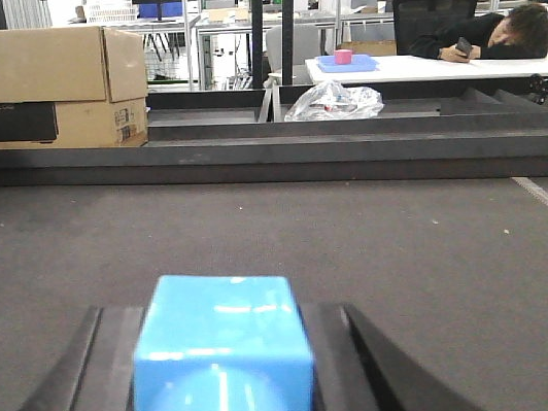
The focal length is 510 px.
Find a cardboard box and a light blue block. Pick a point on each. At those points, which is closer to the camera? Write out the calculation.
Cardboard box: pixel (47, 87), depth ≈ 93.3 cm
Light blue block: pixel (224, 362), depth ≈ 8.2 cm
Comparison: 8.2 < 93.3
Answer: light blue block
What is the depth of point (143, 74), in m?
1.145
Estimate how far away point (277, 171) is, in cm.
92.7
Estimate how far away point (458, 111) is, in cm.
162.5
